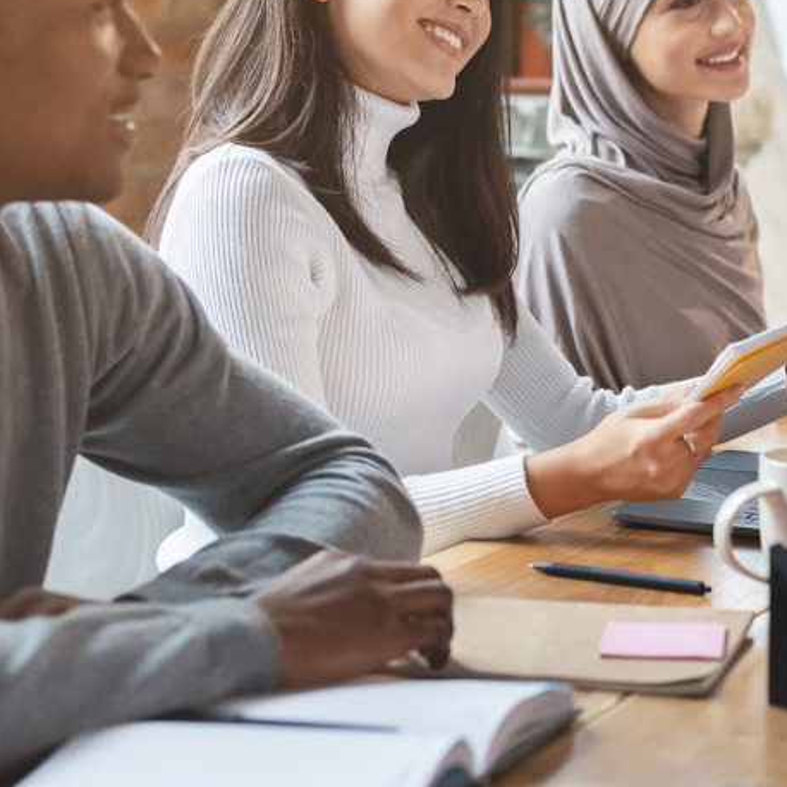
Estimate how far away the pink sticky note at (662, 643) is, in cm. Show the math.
Edges: (600, 639), (727, 641)
True span across the view ≈ 8.3 cm
Span in the image = sqrt((727 - 600)^2 + (641 - 639)^2) = 127 px
Focal length ≈ 1640 px
Distance = focal length * true span / span in the image = 1640 * 8.3 / 127 = 107.2 cm
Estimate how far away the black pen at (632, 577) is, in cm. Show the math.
Edges: (531, 566), (711, 589)
True span across the view ≈ 13.8 cm
Span in the image = sqrt((711 - 531)^2 + (589 - 566)^2) = 181 px
Distance = focal length * true span / span in the image = 1640 * 13.8 / 181 = 125.0 cm
